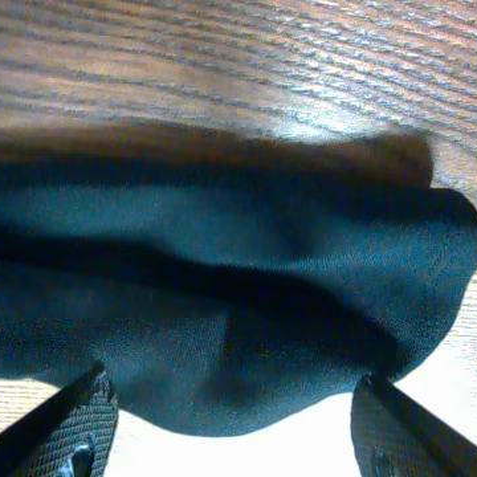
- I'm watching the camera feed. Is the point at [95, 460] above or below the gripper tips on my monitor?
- below
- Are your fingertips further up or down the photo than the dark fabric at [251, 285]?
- down
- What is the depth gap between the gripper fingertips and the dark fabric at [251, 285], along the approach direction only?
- around 25 millimeters
